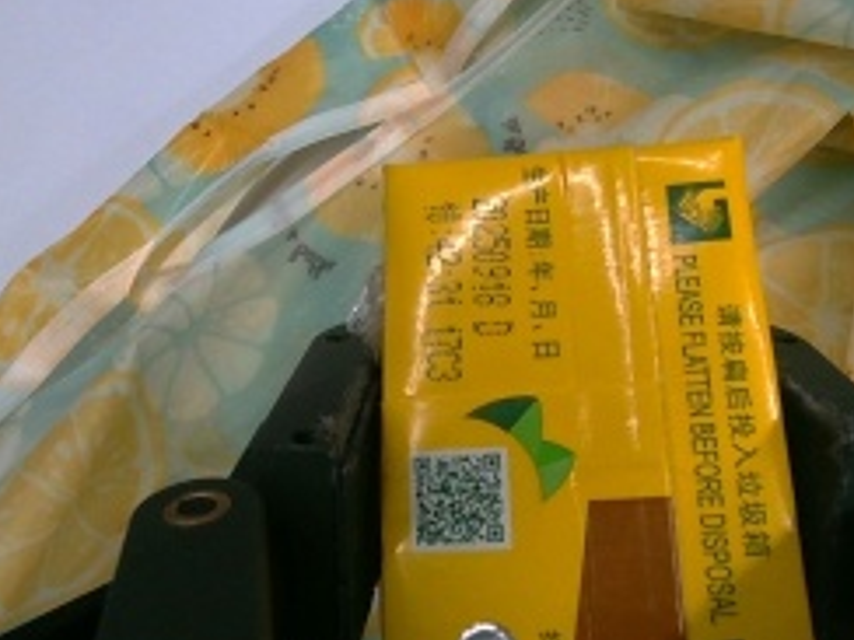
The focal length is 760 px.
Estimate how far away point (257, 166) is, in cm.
18.1
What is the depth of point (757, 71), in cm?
17.9
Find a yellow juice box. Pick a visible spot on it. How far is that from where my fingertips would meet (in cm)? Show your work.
Where the fingertips would meet: pixel (551, 379), depth ≈ 11.4 cm
Yellow juice box: pixel (596, 617), depth ≈ 6.4 cm
Ahead = object depth − fingertip depth = 6.4 − 11.4 = -5.0 cm
Right of the fingertips ≈ 0.0 cm
Down from the fingertips ≈ 1.7 cm
Total distance = √(ahead² + right² + down²) = √((-5.0)² + 0.0² + 1.7²) = 5.3 cm
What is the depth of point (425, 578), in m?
0.066
